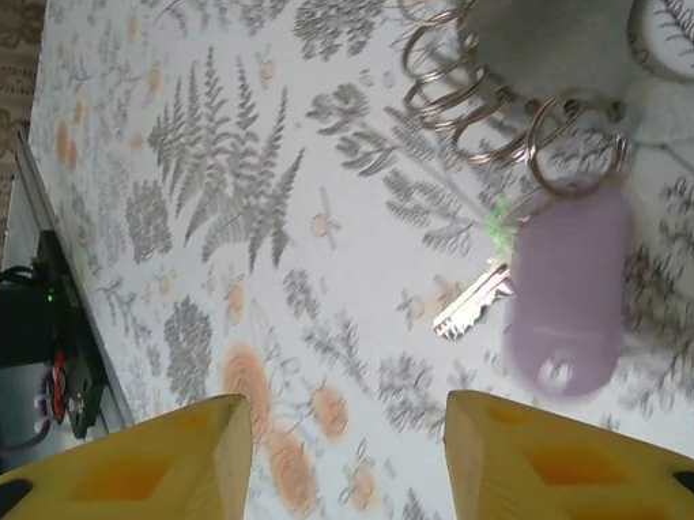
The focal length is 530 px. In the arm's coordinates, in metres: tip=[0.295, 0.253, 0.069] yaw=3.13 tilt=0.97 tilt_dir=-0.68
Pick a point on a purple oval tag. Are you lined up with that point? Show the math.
Purple oval tag: at (566, 297)
Where the gripper would land if it went straight down: (522, 370)
Offset right in the picture ≈ 0.013 m
Offset up in the picture ≈ 0.018 m
Picture right, in the arm's axes = (cos(yaw), sin(yaw)) = (cos(3.13), sin(3.13)) = (-1.000, 0.012)
Picture up, in the arm's axes = (-sin(yaw), cos(yaw)) = (-0.012, -1.000)
Move = offset right * picture right + offset up * picture up = 0.013 * (-1.000, 0.012) + 0.018 * (-0.012, -1.000) = (-0.013, -0.018) m
Goal = tip + move = (0.295, 0.253) + (-0.013, -0.018) = (0.282, 0.235) m
Length of the move = sqrt((-0.013)^2 + (-0.018)^2) = 0.022 m
Lined up (within 0.02 m)? 0.022 >= 0.02, so no
